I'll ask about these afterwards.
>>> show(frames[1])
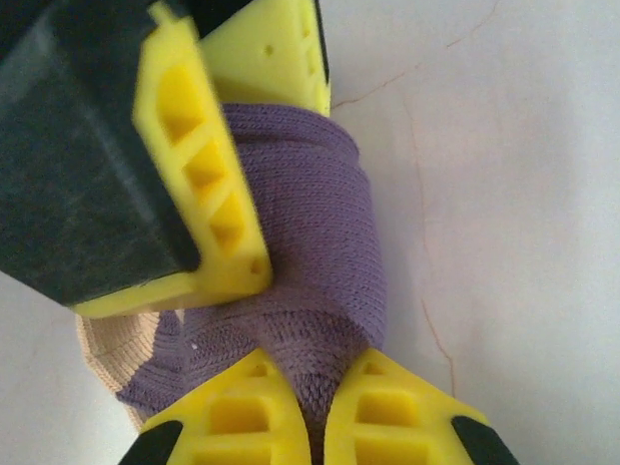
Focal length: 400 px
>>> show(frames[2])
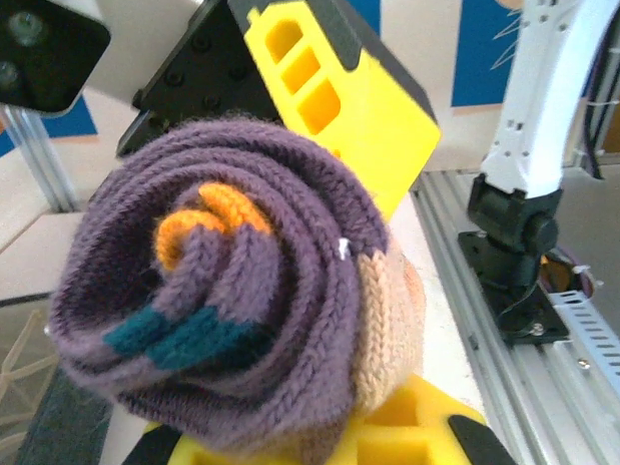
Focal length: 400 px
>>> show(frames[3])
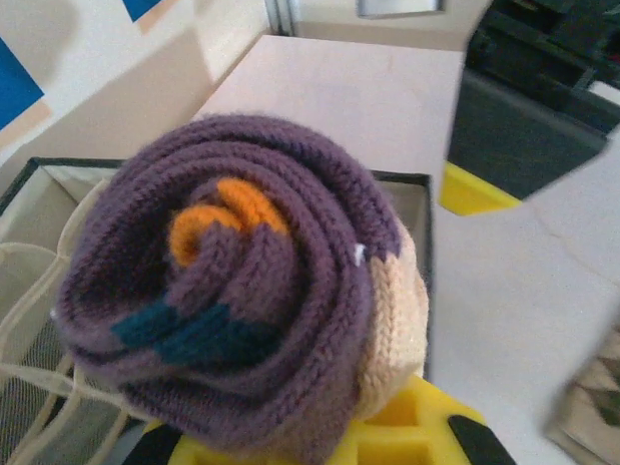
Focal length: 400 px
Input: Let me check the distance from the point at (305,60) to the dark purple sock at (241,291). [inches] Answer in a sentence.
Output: The segment joining the point at (305,60) and the dark purple sock at (241,291) has a length of 21.7in.
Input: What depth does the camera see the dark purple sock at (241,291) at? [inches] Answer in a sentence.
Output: The depth of the dark purple sock at (241,291) is 2.0in.
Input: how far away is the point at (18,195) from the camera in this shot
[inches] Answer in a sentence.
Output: In this image, the depth of the point at (18,195) is roughly 11.7in.
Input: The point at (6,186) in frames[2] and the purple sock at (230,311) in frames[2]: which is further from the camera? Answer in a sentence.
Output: Of the point at (6,186) in frames[2] and the purple sock at (230,311) in frames[2], the more distant from the viewpoint is the point at (6,186) in frames[2].
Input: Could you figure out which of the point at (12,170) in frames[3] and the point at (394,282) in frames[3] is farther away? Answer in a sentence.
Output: Of the point at (12,170) in frames[3] and the point at (394,282) in frames[3], the one sitting further away is the point at (12,170) in frames[3].
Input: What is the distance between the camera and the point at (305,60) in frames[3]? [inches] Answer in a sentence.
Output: Judging by eye, the point at (305,60) in frames[3] is 21.4in from the camera.
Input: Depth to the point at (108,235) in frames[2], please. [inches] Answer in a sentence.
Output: In camera coordinates, the point at (108,235) in frames[2] has a depth of 2.4in.
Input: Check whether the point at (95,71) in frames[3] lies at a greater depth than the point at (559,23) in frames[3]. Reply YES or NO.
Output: YES.
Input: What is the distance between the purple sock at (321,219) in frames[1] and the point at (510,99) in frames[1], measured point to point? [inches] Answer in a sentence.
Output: The direct distance between the purple sock at (321,219) in frames[1] and the point at (510,99) in frames[1] works out to 2.9in.
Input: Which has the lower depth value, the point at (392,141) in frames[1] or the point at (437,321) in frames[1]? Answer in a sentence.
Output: Of the point at (437,321) in frames[1] and the point at (392,141) in frames[1], the one nearer the lens is the point at (437,321) in frames[1].
